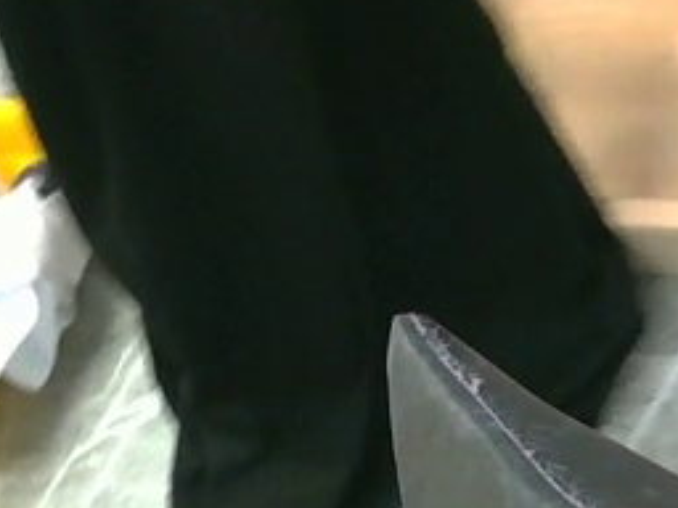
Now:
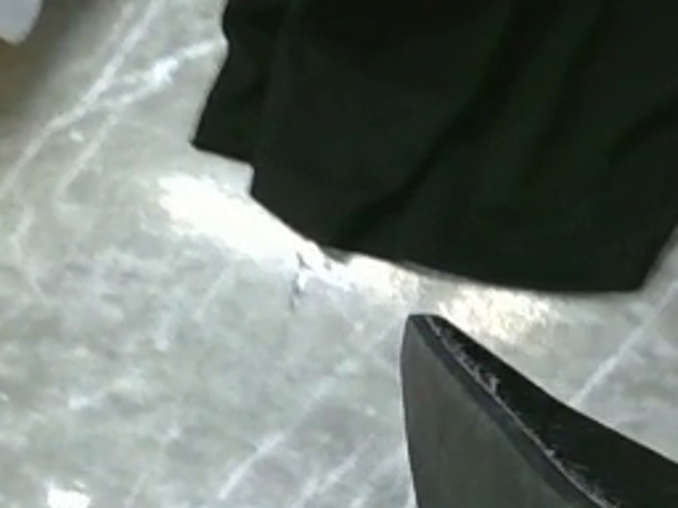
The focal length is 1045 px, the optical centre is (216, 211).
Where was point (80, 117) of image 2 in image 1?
[95, 445]
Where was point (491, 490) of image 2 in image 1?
on the gripper
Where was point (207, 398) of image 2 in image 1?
out of view
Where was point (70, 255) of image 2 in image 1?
out of view
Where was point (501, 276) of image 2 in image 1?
out of view
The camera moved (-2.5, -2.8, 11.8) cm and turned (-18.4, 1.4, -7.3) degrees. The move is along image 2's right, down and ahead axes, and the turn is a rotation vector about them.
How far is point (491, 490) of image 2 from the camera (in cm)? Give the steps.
Match in image 1: it moves with the camera, so can't triangulate
Depth by eye ~ 10.2 cm
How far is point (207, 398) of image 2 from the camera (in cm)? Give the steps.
Match in image 1: out of view, so can't triangulate
Depth by eye ~ 47.0 cm
